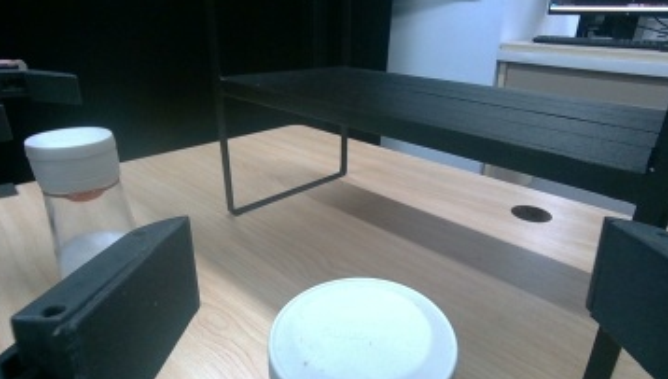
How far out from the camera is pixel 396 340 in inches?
4.59

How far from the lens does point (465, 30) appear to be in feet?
5.385

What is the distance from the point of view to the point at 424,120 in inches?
11.64

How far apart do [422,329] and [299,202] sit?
0.470m

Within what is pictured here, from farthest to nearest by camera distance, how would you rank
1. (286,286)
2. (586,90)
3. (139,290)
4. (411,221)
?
(586,90) → (411,221) → (286,286) → (139,290)

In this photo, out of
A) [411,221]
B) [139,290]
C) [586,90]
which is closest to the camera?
[139,290]

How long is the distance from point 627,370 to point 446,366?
296 millimetres

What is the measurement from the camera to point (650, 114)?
320mm

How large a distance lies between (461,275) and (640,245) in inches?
14.15

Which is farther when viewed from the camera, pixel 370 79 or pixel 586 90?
pixel 586 90

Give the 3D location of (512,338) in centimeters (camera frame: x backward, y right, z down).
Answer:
(-33.4, 15.2, 12.8)

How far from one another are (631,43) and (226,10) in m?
1.513

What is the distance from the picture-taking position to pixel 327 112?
0.367m

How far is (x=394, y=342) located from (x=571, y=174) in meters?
0.158

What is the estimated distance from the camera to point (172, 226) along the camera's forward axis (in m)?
0.088

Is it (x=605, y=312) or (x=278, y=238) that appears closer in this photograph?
(x=605, y=312)

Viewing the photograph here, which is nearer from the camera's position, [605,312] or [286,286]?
[605,312]

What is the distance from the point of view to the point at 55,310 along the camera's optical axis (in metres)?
0.062

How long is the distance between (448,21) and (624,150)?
5.371 feet

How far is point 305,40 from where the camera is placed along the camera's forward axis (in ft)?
5.999

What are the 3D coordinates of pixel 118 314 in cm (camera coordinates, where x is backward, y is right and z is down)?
(-6.8, -3.5, 2.1)

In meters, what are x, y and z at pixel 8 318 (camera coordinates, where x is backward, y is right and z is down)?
(-0.361, -0.281, 0.112)

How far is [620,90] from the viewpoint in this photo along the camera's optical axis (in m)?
1.295
